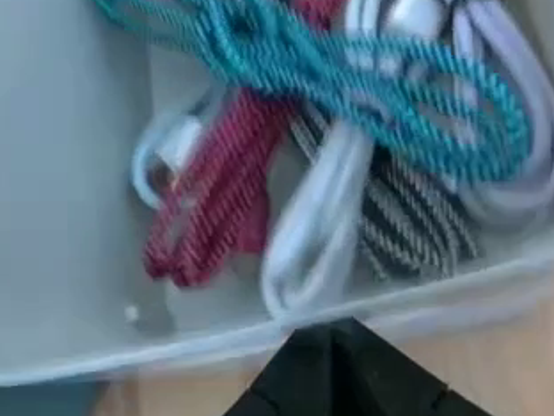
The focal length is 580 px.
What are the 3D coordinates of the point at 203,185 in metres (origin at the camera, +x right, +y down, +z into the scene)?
(-0.019, -0.006, 0.152)

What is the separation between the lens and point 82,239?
161 mm

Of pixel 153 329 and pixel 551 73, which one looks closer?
pixel 551 73

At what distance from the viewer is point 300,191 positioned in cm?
14.1

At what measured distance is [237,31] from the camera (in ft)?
0.524

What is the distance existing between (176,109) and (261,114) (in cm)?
3.7

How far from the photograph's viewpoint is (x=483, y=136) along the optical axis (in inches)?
5.12

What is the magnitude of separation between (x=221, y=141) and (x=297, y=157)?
23mm

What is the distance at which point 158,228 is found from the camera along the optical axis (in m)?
0.152

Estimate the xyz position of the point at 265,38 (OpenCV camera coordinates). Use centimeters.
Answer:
(-0.3, -4.4, 15.3)

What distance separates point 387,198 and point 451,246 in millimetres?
19

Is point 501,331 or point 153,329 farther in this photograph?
point 153,329

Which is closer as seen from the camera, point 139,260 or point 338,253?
point 338,253

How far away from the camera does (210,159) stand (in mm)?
154

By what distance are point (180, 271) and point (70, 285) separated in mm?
31

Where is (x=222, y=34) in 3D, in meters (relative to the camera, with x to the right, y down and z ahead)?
(-0.015, -0.046, 0.155)

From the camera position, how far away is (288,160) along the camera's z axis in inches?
6.47

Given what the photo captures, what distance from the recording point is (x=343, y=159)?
140 mm

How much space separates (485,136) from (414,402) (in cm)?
7.8

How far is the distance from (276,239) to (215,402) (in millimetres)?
60

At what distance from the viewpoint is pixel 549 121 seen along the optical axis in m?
0.136
